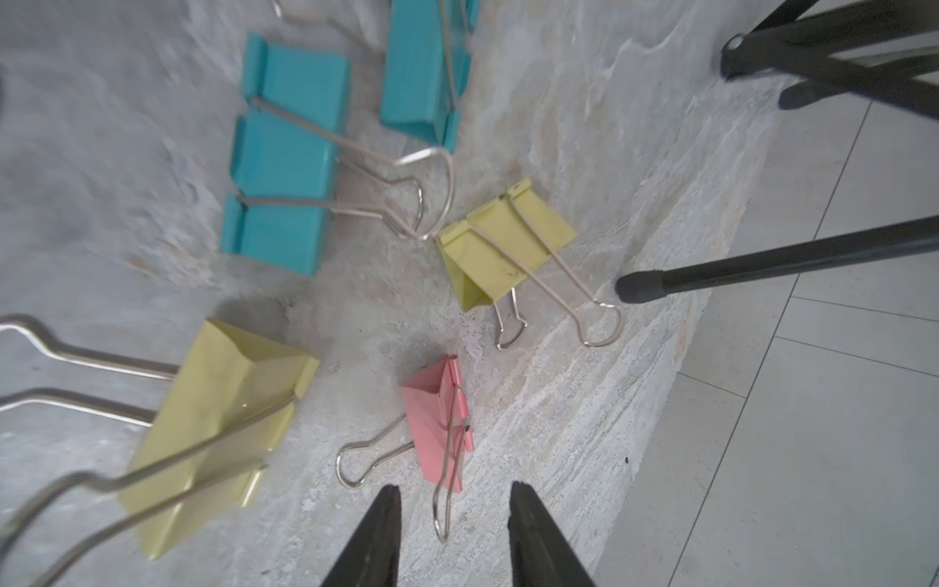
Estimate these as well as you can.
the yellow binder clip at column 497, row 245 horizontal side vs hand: right
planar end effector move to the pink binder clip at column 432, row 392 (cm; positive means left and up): (1.0, 0.7)
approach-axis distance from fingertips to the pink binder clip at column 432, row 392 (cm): 3.6
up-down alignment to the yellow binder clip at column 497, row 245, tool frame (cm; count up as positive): 5.2
